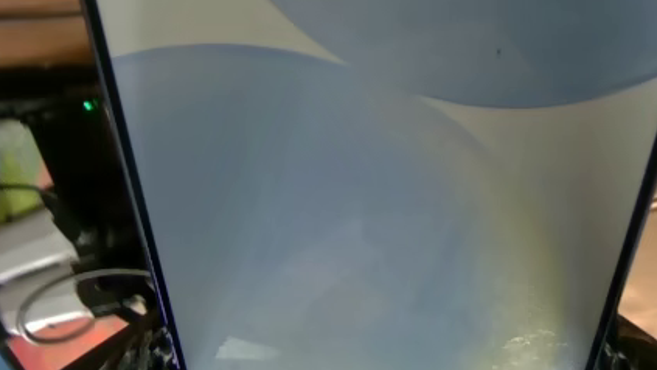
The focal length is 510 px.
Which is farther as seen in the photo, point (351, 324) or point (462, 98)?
point (351, 324)

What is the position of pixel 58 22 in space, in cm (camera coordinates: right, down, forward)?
(-18.1, -11.0, 36.0)

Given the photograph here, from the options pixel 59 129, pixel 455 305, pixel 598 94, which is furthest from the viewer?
pixel 59 129

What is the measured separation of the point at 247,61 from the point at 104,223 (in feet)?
1.440

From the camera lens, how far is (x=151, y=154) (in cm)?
7.2

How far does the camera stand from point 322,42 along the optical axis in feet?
0.197

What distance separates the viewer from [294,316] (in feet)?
0.278

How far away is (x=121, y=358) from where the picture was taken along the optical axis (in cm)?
7.8

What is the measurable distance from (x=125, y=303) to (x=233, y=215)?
0.434 m

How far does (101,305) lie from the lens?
1.577 ft

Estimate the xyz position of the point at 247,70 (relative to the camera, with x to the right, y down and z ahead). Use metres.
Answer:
(-0.010, -0.014, 0.063)

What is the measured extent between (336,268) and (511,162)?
0.101 feet

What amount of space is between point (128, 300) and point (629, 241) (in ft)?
1.513

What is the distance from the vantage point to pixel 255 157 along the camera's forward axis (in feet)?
0.227

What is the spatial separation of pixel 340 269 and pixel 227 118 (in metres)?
0.028

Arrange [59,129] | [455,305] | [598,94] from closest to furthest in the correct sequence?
1. [598,94]
2. [455,305]
3. [59,129]

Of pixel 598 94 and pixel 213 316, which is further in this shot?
pixel 213 316

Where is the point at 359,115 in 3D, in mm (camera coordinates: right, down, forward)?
(4, -9, 64)

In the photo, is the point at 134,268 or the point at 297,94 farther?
the point at 134,268

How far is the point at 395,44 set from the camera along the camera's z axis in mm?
59

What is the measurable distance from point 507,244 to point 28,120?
1.551 ft

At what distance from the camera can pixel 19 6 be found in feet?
1.042

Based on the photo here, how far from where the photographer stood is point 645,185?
6.4 centimetres
